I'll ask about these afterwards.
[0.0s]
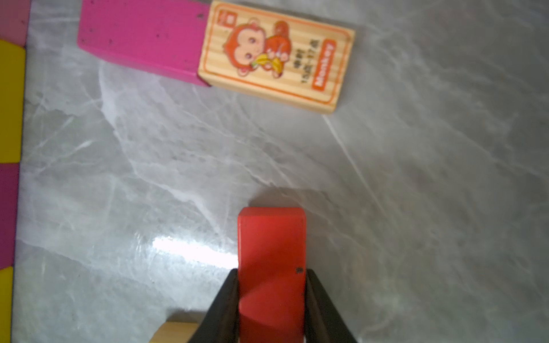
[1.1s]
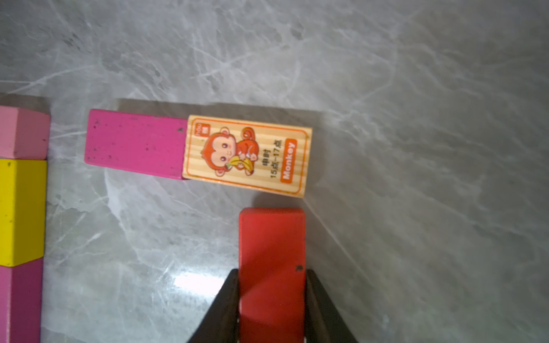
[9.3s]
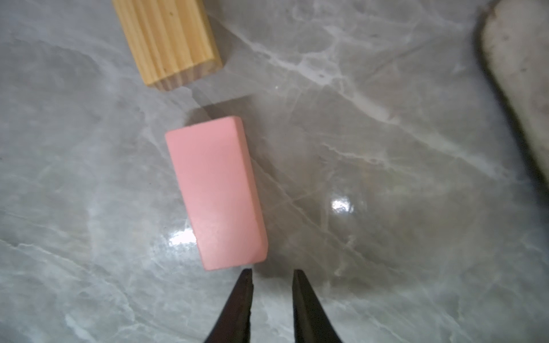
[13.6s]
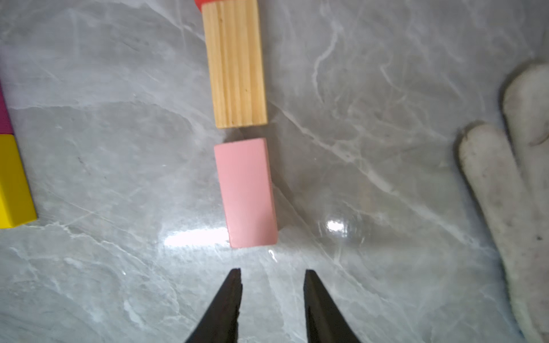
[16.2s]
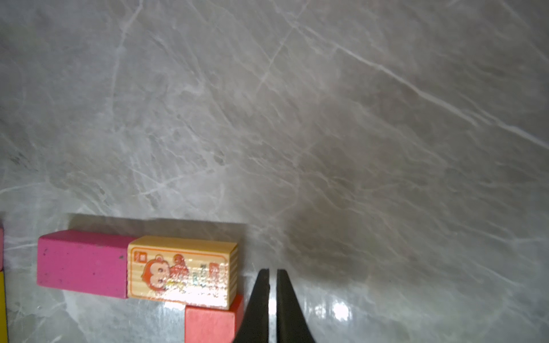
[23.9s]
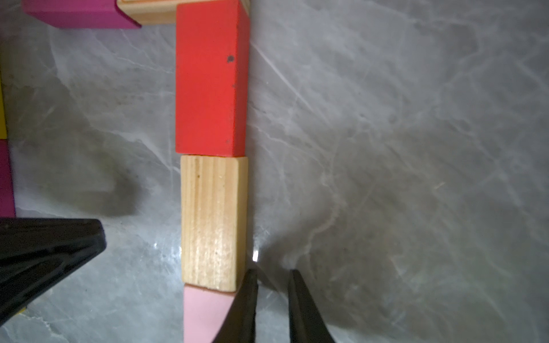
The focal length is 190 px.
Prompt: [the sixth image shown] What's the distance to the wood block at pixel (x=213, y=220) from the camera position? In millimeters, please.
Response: 90 millimeters.

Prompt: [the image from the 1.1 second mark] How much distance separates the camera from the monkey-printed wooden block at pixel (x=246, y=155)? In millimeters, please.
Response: 89 millimeters.

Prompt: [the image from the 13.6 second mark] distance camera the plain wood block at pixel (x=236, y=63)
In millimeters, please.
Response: 103 millimeters.

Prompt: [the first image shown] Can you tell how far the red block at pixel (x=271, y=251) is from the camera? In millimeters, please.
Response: 84 millimeters.

